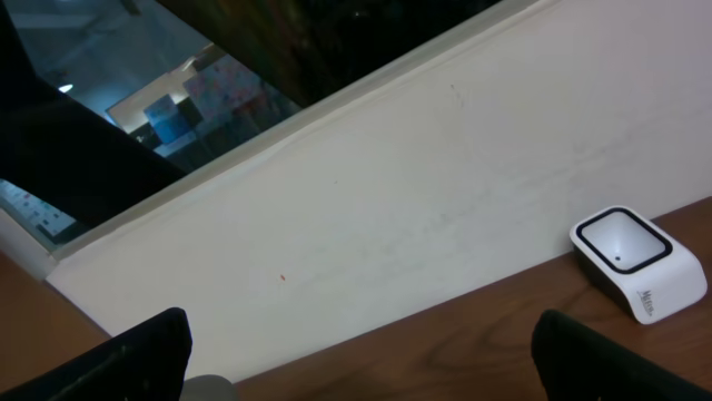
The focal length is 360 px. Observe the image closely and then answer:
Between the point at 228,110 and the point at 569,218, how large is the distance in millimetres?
523

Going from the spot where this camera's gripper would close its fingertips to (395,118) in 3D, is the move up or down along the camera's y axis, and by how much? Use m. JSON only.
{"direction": "up", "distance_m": 0.142}

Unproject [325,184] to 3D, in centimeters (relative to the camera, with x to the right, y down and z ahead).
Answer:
(-4.7, -2.4, 51.6)

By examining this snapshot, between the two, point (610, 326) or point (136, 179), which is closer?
point (610, 326)

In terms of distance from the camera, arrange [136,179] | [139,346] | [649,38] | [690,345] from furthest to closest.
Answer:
[136,179]
[649,38]
[690,345]
[139,346]

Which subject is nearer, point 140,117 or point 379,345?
point 140,117

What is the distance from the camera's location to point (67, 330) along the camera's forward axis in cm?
57.6

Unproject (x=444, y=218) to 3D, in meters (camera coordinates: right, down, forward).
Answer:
(0.127, 0.026, 0.536)

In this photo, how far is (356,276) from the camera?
582 mm

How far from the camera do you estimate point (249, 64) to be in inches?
19.22

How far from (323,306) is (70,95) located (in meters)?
0.489

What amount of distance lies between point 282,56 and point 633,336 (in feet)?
1.819

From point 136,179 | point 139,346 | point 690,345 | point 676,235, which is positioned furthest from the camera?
point 136,179

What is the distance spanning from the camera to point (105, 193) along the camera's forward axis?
572mm

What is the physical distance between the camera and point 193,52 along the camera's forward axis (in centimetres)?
48.2

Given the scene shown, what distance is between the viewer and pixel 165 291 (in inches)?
23.61

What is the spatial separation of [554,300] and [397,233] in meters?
0.238

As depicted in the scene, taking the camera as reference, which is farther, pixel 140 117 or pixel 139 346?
pixel 140 117

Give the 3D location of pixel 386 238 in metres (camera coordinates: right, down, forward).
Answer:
(0.043, 0.058, 0.552)

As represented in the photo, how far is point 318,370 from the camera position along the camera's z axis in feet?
2.005

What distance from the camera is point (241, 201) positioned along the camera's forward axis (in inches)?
20.84

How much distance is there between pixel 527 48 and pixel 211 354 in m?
0.703

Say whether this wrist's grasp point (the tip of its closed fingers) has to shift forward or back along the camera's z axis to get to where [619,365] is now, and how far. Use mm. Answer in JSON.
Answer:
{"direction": "back", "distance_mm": 31}

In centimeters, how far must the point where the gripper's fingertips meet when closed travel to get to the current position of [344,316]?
54.8

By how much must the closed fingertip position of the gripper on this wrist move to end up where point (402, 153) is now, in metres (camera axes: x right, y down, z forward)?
(0.060, -0.099, 0.400)

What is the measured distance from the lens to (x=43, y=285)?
57.4 cm

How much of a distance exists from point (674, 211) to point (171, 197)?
2.445 feet
